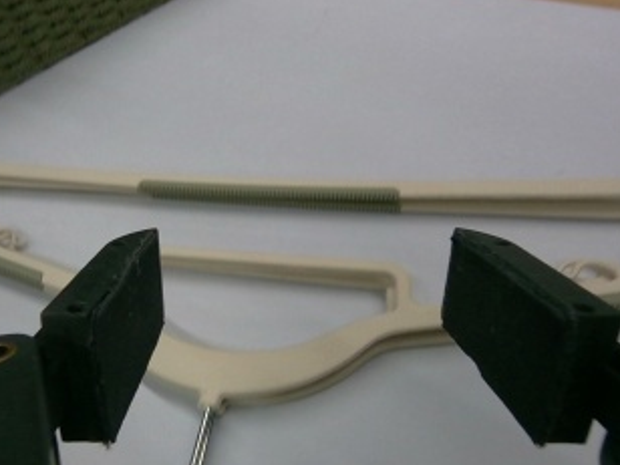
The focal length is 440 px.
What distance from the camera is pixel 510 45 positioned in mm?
358

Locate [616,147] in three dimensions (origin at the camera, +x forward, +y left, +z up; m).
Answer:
(0.274, -0.178, 0.050)

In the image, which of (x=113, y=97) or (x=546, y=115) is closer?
(x=546, y=115)

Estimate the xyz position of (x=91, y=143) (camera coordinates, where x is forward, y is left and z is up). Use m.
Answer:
(0.299, 0.157, 0.064)

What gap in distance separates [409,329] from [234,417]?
0.273 ft

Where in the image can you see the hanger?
[313, 280]

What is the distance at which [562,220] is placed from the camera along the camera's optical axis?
238 mm

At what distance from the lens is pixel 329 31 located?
1.289 feet

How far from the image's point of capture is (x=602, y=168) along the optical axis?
0.863 ft

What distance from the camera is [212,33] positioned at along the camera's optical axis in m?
0.405

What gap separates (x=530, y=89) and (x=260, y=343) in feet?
0.847

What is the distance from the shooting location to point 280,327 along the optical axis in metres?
0.202

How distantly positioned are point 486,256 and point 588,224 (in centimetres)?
17.6

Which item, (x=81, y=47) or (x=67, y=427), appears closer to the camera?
(x=67, y=427)

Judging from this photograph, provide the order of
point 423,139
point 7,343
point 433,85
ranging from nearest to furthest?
point 7,343
point 423,139
point 433,85

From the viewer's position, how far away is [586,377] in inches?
3.01

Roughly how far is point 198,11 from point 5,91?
0.665 ft

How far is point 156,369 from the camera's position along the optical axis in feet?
0.612
